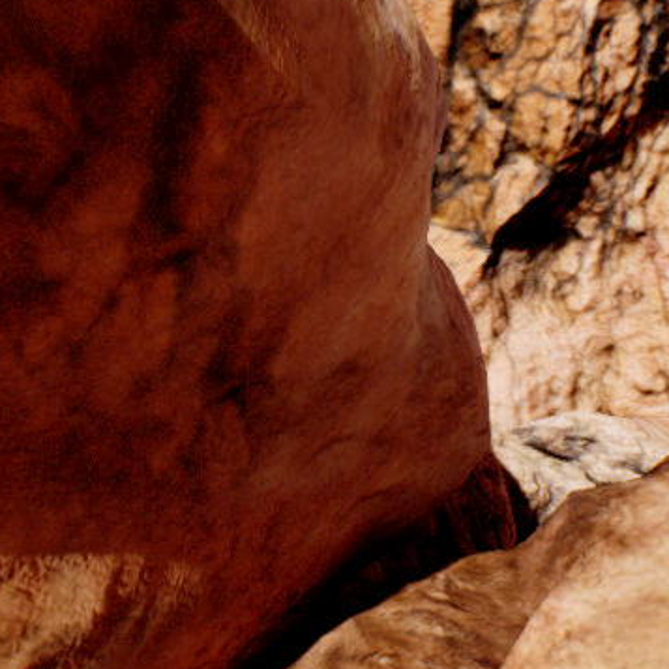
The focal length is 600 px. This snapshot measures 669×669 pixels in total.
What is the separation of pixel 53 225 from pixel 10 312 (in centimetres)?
52

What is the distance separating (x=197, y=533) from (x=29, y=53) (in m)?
3.67

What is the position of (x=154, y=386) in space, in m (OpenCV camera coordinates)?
(-1.25, 0.37, 3.99)

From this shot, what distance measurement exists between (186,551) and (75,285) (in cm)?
257

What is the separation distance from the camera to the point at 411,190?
5167 mm

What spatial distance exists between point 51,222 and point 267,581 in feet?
14.2

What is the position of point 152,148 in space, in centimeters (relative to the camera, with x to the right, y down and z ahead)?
(-95, -96, 302)

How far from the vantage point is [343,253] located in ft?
15.7

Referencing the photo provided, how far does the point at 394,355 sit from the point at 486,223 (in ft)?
61.7

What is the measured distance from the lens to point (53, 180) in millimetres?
2735

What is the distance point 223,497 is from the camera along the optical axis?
4.88 meters

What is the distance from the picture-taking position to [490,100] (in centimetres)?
2269

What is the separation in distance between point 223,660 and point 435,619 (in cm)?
233

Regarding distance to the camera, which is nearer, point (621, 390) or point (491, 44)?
point (491, 44)

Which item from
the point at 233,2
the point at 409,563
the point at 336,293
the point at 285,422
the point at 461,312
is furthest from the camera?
the point at 409,563

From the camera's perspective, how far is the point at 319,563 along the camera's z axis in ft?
22.8

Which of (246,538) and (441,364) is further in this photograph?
(441,364)

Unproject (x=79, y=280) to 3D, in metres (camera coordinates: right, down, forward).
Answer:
(-1.40, -0.30, 3.13)

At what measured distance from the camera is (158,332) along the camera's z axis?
12.4ft

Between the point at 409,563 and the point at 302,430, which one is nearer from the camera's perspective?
the point at 302,430

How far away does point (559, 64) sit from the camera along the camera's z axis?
70.8 feet

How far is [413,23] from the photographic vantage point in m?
5.43

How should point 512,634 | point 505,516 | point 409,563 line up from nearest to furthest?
point 512,634, point 409,563, point 505,516
